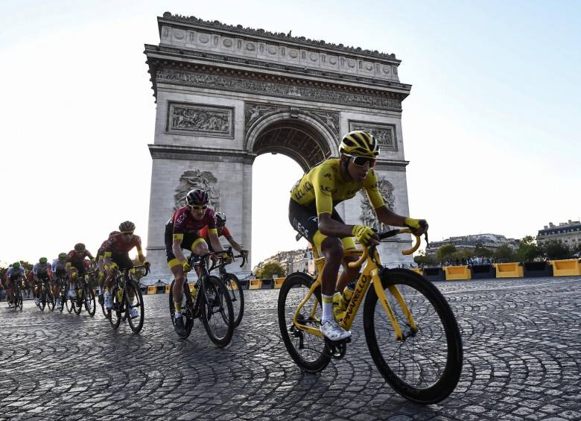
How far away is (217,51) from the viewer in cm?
2273

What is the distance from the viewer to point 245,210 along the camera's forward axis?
2162 cm

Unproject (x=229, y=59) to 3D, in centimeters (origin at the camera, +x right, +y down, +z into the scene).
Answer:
(-375, -923, 2242)

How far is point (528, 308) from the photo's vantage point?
5348mm

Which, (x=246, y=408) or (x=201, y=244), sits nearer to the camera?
(x=246, y=408)

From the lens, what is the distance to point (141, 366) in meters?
3.29

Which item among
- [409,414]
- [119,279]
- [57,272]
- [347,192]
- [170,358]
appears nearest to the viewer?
[409,414]

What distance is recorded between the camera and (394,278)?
216cm

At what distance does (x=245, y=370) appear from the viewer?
2943mm

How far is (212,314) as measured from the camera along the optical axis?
13.8 feet

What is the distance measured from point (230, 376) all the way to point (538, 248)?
89176 mm

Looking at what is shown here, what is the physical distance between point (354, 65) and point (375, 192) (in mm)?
25088

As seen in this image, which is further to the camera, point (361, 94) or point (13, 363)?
point (361, 94)

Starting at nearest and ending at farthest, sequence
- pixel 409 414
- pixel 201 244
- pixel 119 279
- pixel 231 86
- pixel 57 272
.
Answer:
1. pixel 409 414
2. pixel 201 244
3. pixel 119 279
4. pixel 57 272
5. pixel 231 86

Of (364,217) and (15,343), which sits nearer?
(15,343)

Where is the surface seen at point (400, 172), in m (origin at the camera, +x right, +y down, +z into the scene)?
(7.37, -2.55, 24.64)

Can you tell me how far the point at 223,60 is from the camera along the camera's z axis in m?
22.1

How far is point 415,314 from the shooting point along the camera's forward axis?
2107mm

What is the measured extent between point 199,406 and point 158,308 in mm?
7335

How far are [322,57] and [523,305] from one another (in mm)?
22847

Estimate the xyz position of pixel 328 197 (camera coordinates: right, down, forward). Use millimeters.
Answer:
(270, -94, 2586)

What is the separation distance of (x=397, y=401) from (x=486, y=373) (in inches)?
31.4

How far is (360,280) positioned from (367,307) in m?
0.18
